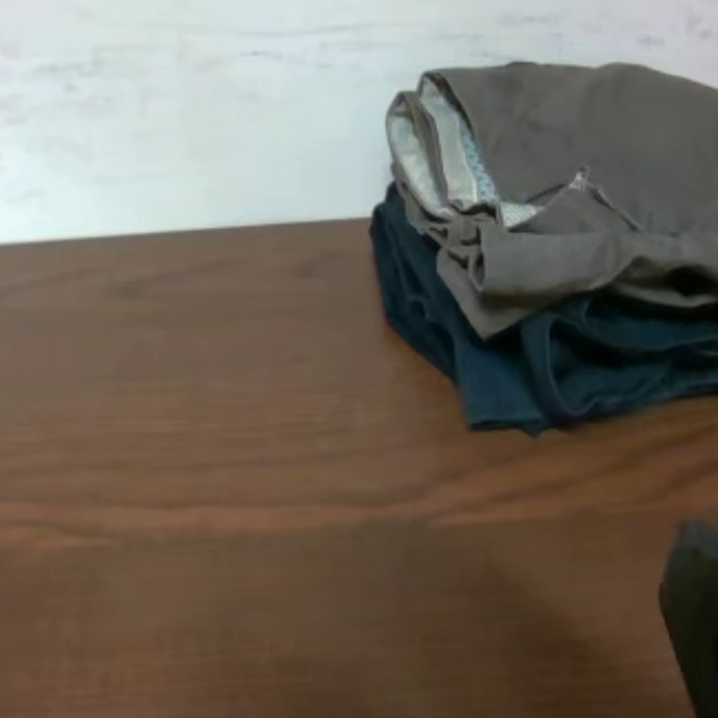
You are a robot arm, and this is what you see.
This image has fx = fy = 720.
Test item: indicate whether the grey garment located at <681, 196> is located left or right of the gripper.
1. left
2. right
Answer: 2
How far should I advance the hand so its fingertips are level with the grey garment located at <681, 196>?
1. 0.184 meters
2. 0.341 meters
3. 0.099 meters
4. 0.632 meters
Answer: 2
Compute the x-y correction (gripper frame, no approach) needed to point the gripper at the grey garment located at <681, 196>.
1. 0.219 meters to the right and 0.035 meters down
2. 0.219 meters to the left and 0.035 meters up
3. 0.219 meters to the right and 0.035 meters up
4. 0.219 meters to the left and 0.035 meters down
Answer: 1
